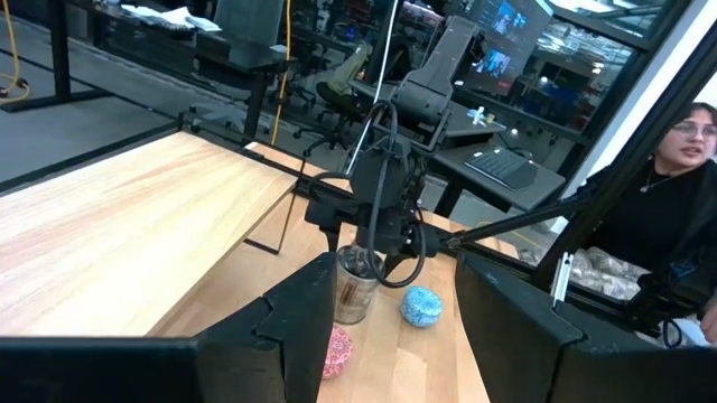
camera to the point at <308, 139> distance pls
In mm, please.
about 3315 mm
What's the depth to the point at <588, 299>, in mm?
about 804 mm
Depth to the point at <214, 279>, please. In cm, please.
about 52.2 cm
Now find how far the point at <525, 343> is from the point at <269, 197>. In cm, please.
about 44.1 cm
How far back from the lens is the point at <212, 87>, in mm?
about 3502 mm
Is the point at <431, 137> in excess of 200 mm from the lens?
yes
